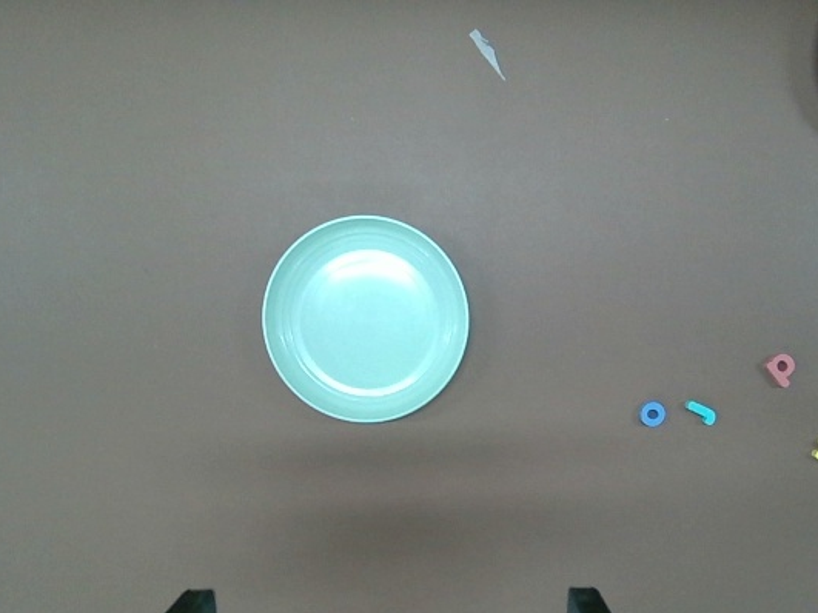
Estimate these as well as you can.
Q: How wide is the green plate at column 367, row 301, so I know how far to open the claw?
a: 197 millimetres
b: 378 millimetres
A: a
